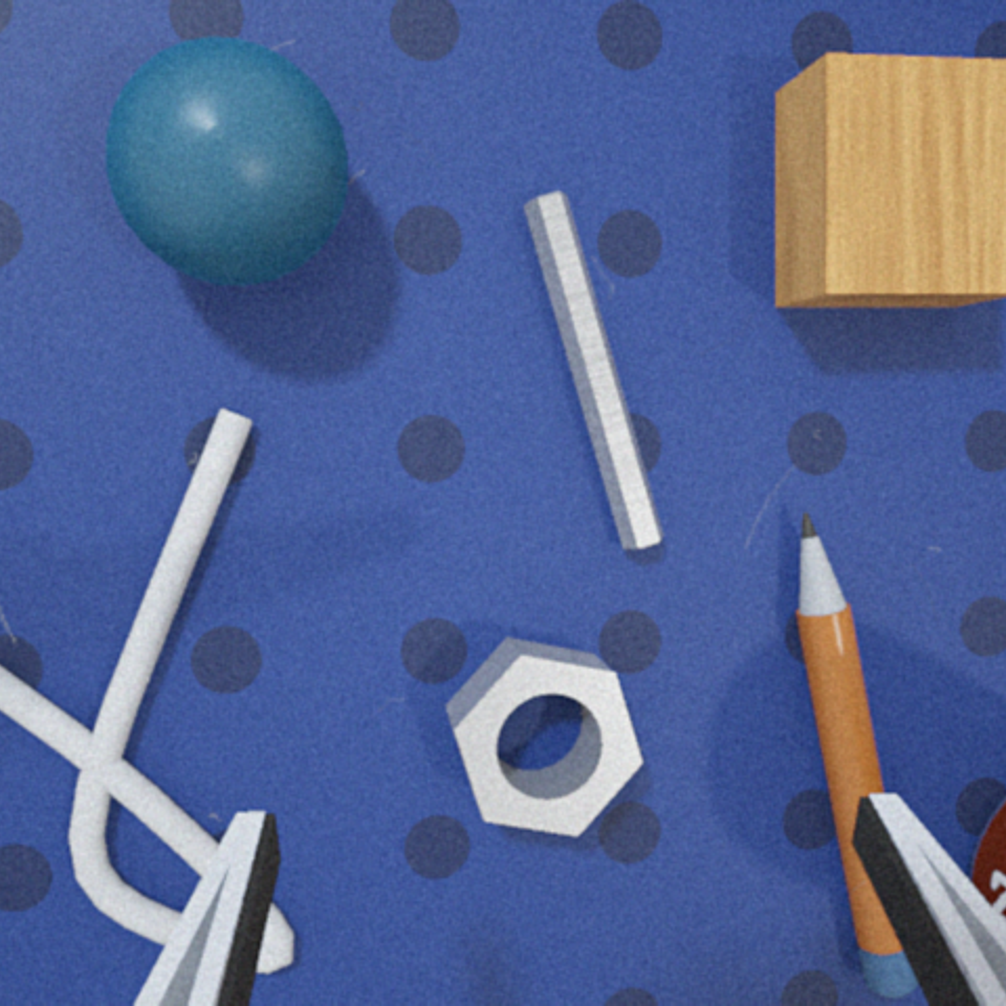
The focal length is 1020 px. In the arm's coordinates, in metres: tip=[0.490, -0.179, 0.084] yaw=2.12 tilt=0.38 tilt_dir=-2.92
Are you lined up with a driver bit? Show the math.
Driver bit: at (594, 369)
Spot straight below the gripper: (468, 651)
Offset right in the picture ≈ 0.024 m
Offset up in the picture ≈ 0.055 m
Picture right, in the arm's axes = (cos(yaw), sin(yaw)) = (cos(2.12), sin(2.12)) = (-0.522, 0.853)
Picture up, in the arm's axes = (-sin(yaw), cos(yaw)) = (-0.853, -0.522)
Move = offset right × picture right + offset up × picture up = 0.024 × (-0.522, 0.853) + 0.055 × (-0.853, -0.522) = (-0.059, -0.008) m
Goal = tip + move = (0.490, -0.179) + (-0.059, -0.008) = (0.431, -0.187) m
Distance to move = √((-0.059)² + (-0.008)²) = 0.060 m
Lined up (within 0.02 m)? 0.060 ≥ 0.02, so no
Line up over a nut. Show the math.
Nut: at (560, 782)
Spot straight below the gripper: (468, 651)
Offset right in the picture ≈ 0.016 m
Offset up in the picture ≈ -0.025 m
Picture right, in the arm's axes = (cos(yaw), sin(yaw)) = (cos(2.12), sin(2.12)) = (-0.522, 0.853)
Picture up, in the arm's axes = (-sin(yaw), cos(yaw)) = (-0.853, -0.522)
Move = offset right × picture right + offset up × picture up = 0.016 × (-0.522, 0.853) + (-0.025) × (-0.853, -0.522) = (0.013, 0.027) m
Goal = tip + move = (0.490, -0.179) + (0.013, 0.027) = (0.503, -0.152) m
Distance to move = √(0.013² + 0.027²) = 0.030 m
Lined up before moving (within 0.02 m)? 0.030 ≥ 0.02, so no
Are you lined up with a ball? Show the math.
Ball: at (227, 160)
Spot straight below the gripper: (468, 651)
Offset right in the picture ≈ -0.040 m
Offset up in the picture ≈ 0.086 m
Picture right, in the arm's axes = (cos(yaw), sin(yaw)) = (cos(2.12), sin(2.12)) = (-0.522, 0.853)
Picture up, in the arm's axes = (-sin(yaw), cos(yaw)) = (-0.853, -0.522)
Move = offset right × picture right + offset up × picture up = -0.040 × (-0.522, 0.853) + 0.086 × (-0.853, -0.522) = (-0.052, -0.079) m
Goal = tip + move = (0.490, -0.179) + (-0.052, -0.079) = (0.438, -0.258) m
Distance to move = √((-0.052)² + (-0.079)²) = 0.095 m
Lined up (within 0.02 m)? 0.095 ≥ 0.02, so no
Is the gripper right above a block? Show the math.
Block: at (902, 181)
Spot straight below the gripper: (468, 651)
Offset right in the picture ≈ 0.080 m
Offset up in the picture ≈ 0.089 m
Picture right, in the arm's axes = (cos(yaw), sin(yaw)) = (cos(2.12), sin(2.12)) = (-0.522, 0.853)
Picture up, in the arm's axes = (-sin(yaw), cos(yaw)) = (-0.853, -0.522)
Move = offset right × picture right + offset up × picture up = 0.080 × (-0.522, 0.853) + 0.089 × (-0.853, -0.522) = (-0.118, 0.022) m
Goal = tip + move = (0.490, -0.179) + (-0.118, 0.022) = (0.372, -0.157) m
Distance to move = √((-0.118)² + 0.022²) = 0.120 m
Lined up (within 0.02 m)? 0.120 ≥ 0.02, so no
